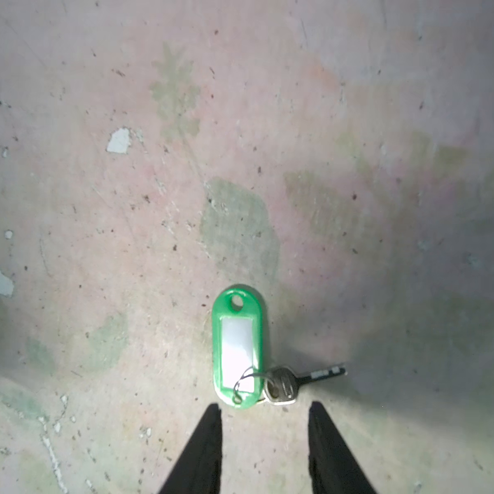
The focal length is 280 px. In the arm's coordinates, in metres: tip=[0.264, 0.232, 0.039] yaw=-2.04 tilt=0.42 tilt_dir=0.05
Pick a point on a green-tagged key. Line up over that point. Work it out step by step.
Green-tagged key: pixel (238, 346)
Spot straight below the gripper: (272, 377)
Gap right in the picture ≈ -0.014 m
Gap up in the picture ≈ 0.013 m
Picture right, in the arm's axes = (cos(yaw), sin(yaw)) = (cos(-2.04), sin(-2.04)) = (-0.452, -0.892)
Picture up, in the arm's axes = (-sin(yaw), cos(yaw)) = (0.892, -0.452)
Move = gap right × picture right + gap up × picture up = -0.014 × (-0.452, -0.892) + 0.013 × (0.892, -0.452) = (0.018, 0.007) m
Target = tip + move = (0.264, 0.232) + (0.018, 0.007) = (0.282, 0.239) m
Distance to move = √(0.018² + 0.007²) = 0.019 m
Already lined up (within 0.02 m)? 0.019 < 0.02, so yes
